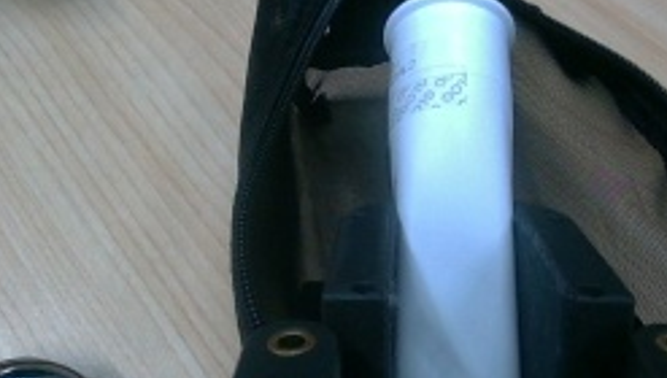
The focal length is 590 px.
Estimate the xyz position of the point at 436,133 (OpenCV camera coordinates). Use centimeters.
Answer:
(1.9, -1.0, 10.6)

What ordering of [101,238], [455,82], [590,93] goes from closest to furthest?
1. [455,82]
2. [590,93]
3. [101,238]

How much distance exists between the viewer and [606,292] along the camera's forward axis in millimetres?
71

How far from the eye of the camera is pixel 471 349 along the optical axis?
8.8cm

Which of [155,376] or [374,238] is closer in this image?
[374,238]

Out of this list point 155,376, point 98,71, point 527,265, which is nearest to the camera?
point 527,265

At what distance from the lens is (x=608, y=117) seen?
128 mm

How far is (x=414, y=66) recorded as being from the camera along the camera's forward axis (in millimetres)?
119

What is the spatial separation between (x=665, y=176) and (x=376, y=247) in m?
0.067

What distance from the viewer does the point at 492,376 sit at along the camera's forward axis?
8.7 centimetres

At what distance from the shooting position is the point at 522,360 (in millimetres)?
88

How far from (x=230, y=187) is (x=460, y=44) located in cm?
10.6

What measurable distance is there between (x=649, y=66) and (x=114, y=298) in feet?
0.706

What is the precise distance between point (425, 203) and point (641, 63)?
179mm

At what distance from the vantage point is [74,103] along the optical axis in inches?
8.71

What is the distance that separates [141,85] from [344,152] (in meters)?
0.081

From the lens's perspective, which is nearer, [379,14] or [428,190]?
[428,190]

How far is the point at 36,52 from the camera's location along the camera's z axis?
0.236 meters

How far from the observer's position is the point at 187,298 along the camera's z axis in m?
0.178

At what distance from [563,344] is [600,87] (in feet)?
0.247

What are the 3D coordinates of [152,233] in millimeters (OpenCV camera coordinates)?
(-56, 14, 191)

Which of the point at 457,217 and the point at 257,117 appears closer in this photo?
the point at 457,217

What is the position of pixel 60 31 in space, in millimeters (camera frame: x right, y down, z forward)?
(-105, -61, 243)
